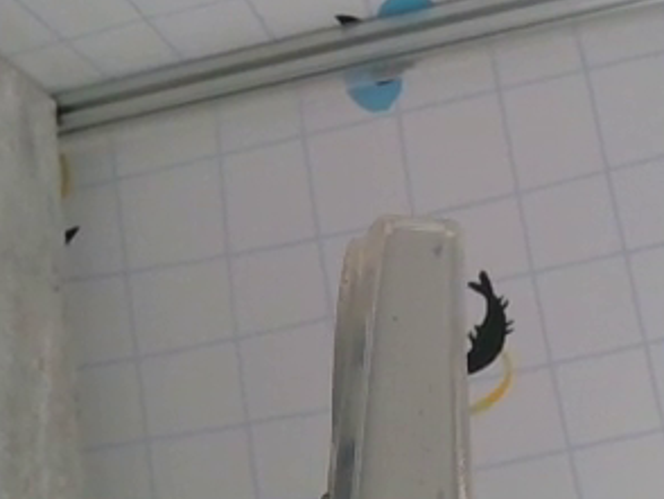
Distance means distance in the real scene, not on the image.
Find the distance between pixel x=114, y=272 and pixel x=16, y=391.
19.5cm

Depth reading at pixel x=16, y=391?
60.8cm

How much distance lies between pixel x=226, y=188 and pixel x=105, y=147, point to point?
12.5cm

